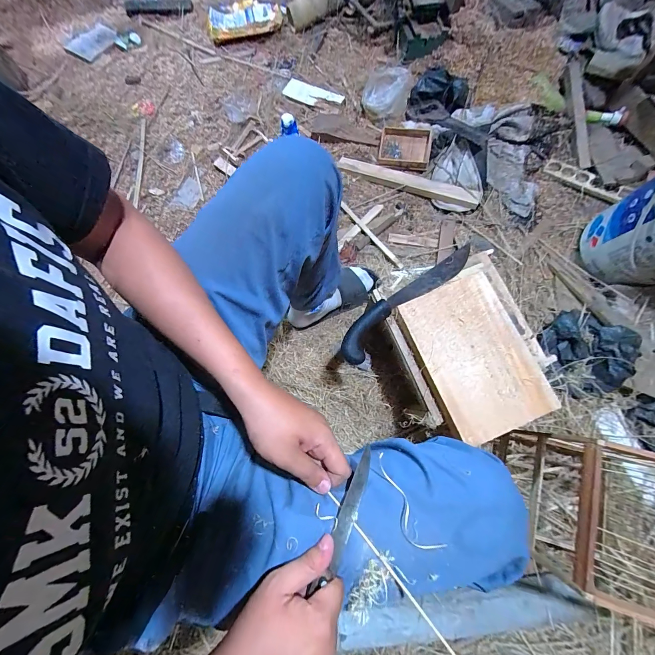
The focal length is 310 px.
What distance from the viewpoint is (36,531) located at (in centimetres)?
14.9

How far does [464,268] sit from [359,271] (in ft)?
0.98

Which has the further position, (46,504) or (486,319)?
(486,319)

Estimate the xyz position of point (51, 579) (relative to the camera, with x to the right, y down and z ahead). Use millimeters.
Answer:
(-142, 130, 158)

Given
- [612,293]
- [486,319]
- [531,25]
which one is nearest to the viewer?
[486,319]

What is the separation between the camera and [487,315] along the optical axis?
0.60m

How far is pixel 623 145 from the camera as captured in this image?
1.02m

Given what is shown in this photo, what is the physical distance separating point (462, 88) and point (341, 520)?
125.6cm

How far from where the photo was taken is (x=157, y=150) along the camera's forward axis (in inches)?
39.90

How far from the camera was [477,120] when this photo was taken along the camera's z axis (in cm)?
95.3

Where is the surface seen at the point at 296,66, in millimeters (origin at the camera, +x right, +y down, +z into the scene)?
(-110, -937, 1100)

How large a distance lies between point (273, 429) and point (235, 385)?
5.8 cm

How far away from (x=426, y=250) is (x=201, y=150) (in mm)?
802

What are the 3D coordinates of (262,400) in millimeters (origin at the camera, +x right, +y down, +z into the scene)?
(-65, 73, 307)

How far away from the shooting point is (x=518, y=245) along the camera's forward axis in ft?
3.09

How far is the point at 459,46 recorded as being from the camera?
1.04m

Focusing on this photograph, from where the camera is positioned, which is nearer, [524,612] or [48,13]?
[524,612]

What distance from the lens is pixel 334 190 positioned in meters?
0.41

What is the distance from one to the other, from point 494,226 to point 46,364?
42.29 inches

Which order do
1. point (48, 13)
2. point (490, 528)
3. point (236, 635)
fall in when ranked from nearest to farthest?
point (236, 635) < point (490, 528) < point (48, 13)

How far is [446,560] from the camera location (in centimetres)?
28.4

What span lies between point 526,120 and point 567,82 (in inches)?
11.94

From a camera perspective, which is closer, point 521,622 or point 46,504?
point 46,504
